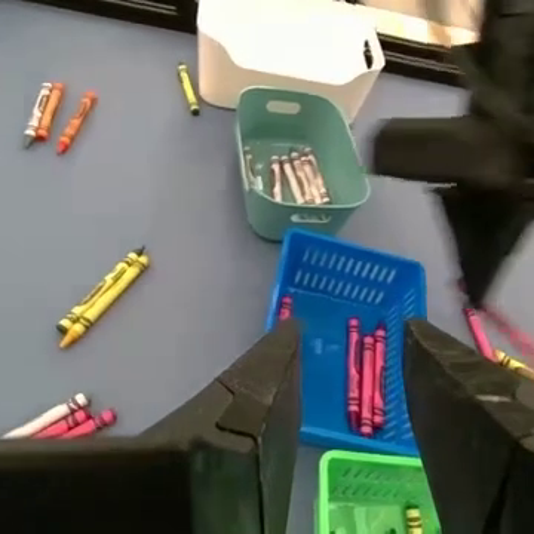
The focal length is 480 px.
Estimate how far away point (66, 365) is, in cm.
31.7
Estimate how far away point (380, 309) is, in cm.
40.2
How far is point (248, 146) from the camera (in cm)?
48.9
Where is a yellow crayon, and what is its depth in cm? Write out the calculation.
Position in the image: (95, 310)
Edge pixels: (59, 347), (147, 256)
Size in the image = √((147 − 59)² + (347 − 256)²) = 127 px
Real size ≈ 9.1 cm
Depth = focal length × real size / size in the image = 480 × 9.1 / 127 = 34.4 cm
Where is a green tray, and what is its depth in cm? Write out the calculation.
Position in the image: (287, 119)
Edge pixels: (241, 167), (356, 152)
Size in the image = √((356 − 241)² + (167 − 152)²) = 116 px
Real size ≈ 10.9 cm
Depth = focal length × real size / size in the image = 480 × 10.9 / 116 = 45.1 cm
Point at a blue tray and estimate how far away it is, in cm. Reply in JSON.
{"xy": [346, 281], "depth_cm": 38.9}
